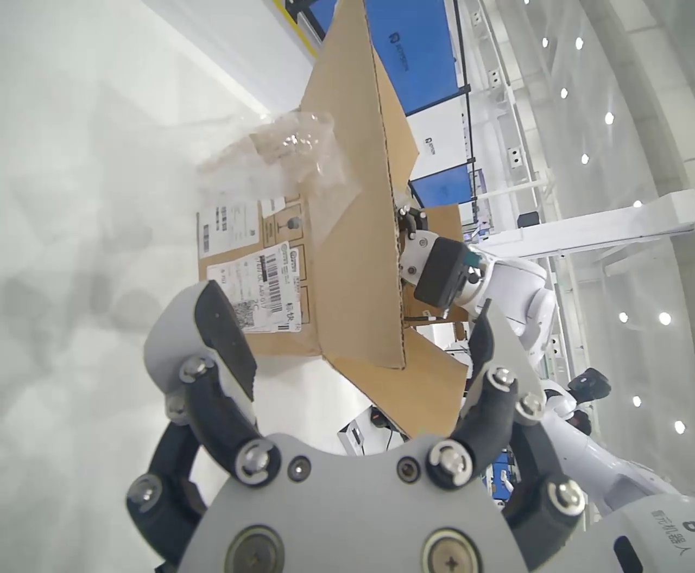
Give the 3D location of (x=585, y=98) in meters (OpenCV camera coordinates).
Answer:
(6.496, -5.335, 6.658)

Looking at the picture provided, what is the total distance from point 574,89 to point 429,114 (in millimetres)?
7818

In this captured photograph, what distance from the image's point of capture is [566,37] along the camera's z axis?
20.701 feet

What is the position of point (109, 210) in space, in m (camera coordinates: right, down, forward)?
(-0.228, -0.070, 0.227)

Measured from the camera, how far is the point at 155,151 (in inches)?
10.62

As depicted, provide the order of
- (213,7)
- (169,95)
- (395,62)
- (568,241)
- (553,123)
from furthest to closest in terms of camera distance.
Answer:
(553,123), (568,241), (395,62), (213,7), (169,95)

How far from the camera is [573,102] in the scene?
6.973 metres

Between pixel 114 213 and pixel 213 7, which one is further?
pixel 213 7

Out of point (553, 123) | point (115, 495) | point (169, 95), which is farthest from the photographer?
point (553, 123)

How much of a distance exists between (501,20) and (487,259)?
35.304ft

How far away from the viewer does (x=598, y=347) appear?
7288mm

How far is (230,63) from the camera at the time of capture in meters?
1.233

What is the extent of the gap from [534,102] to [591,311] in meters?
6.552

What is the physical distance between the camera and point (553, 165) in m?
7.343

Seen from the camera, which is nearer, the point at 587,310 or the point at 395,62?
the point at 395,62

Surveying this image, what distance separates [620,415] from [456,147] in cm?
914.5

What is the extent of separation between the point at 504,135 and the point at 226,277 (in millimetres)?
9540

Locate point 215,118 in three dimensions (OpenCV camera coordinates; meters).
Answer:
(-0.191, -0.230, 0.342)

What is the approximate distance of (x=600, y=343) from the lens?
728.1cm

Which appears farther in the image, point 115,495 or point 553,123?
point 553,123

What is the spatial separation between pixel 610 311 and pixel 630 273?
1.242 metres

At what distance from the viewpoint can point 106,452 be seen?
0.197 meters

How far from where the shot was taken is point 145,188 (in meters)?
0.257
